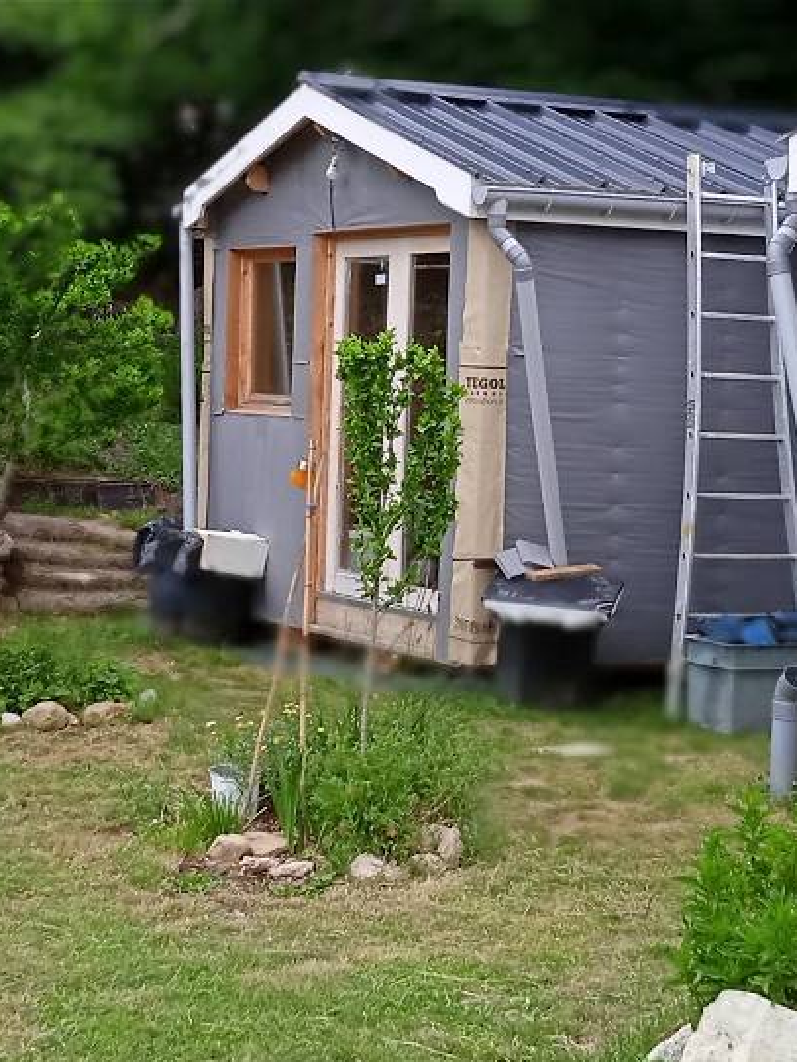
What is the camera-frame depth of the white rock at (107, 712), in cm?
752.0
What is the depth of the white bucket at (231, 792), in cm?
584.8
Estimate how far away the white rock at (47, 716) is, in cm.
738.3
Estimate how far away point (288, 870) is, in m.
5.336
